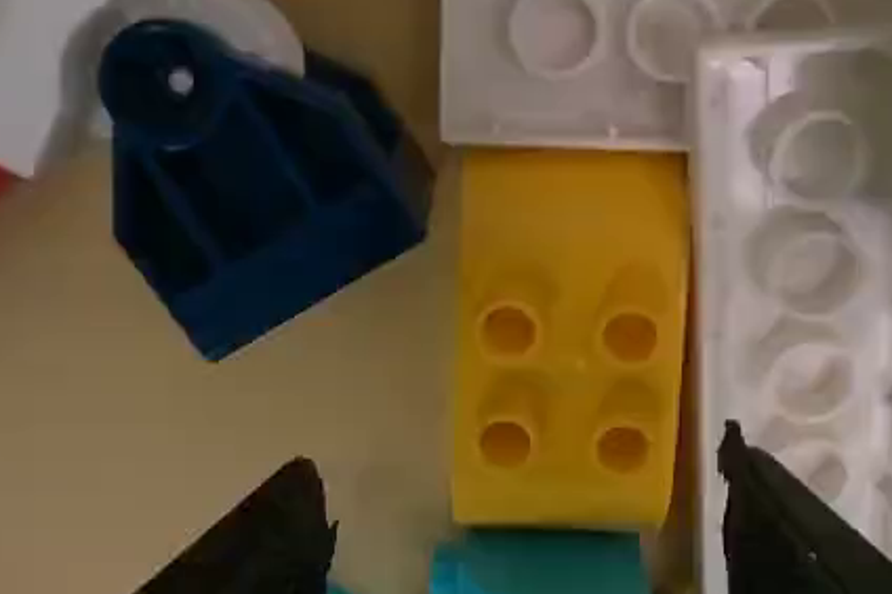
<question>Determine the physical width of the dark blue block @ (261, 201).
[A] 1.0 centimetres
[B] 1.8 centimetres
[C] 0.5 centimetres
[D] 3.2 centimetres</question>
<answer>D</answer>
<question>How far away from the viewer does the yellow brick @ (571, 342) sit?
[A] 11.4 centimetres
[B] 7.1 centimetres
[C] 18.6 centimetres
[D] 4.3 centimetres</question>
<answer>A</answer>
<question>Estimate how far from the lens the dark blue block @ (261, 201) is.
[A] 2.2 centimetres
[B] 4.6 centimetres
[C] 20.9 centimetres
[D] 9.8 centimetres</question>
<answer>D</answer>
